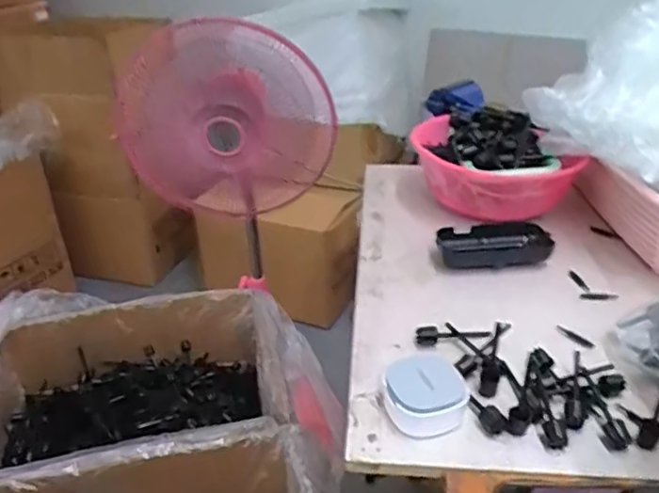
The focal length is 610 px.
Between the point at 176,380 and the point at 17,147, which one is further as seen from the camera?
the point at 17,147

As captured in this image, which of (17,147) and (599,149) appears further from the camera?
(17,147)

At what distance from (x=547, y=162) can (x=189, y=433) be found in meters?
0.52

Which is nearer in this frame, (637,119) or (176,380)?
(637,119)

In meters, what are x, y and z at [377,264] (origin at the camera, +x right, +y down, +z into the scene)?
(0.046, 0.018, 0.591)

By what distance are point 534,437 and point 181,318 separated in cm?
72.8

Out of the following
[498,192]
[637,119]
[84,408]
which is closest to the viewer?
[637,119]

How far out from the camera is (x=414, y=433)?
0.41 m

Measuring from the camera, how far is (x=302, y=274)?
1488 millimetres

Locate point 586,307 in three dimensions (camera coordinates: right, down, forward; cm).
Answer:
(22.6, 5.3, 53.2)

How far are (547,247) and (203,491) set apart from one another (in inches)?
19.47

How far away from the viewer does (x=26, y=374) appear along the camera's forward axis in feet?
3.33

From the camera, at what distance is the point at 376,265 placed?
588 mm

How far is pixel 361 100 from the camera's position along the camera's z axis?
160.8cm

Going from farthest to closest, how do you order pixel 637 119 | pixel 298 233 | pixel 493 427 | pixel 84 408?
pixel 298 233 → pixel 84 408 → pixel 637 119 → pixel 493 427

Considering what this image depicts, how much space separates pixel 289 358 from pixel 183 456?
12.87 inches

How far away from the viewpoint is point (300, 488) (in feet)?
2.22

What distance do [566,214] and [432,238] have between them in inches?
6.88

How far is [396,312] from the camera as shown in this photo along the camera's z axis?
0.52 meters

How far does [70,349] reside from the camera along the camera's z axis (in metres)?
1.01

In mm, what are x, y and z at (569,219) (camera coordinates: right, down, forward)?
(264, -30, 668)

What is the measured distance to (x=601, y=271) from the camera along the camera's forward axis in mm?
583

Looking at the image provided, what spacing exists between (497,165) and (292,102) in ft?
1.56
